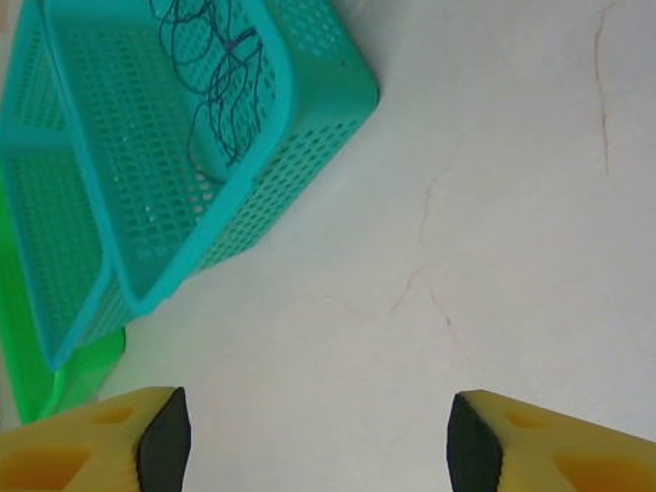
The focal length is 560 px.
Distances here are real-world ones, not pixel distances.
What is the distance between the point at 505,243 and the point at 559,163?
0.164ft

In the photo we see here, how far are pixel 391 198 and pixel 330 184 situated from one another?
0.058m

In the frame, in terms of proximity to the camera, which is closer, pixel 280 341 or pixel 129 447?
pixel 129 447

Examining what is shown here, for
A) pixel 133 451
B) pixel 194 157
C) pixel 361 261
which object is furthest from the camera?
pixel 194 157

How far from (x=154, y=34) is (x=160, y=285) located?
0.986 ft

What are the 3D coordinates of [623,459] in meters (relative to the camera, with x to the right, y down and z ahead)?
(0.037, 0.026, 0.071)

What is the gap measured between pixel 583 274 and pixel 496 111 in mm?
92

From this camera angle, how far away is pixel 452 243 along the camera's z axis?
321mm

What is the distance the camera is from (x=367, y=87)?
13.08 inches

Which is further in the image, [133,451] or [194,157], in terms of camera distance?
[194,157]

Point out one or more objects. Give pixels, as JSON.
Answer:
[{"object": "black cable", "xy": [216, 57]}]

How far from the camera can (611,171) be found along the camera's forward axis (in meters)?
0.252

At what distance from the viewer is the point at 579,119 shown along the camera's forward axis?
25.9 cm

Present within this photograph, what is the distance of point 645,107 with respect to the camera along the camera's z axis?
0.238 m

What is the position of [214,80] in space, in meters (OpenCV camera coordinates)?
(-0.100, -0.146, 0.485)

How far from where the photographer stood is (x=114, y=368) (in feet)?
2.504

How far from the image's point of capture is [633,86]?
24.0 cm

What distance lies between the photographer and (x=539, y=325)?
287 millimetres
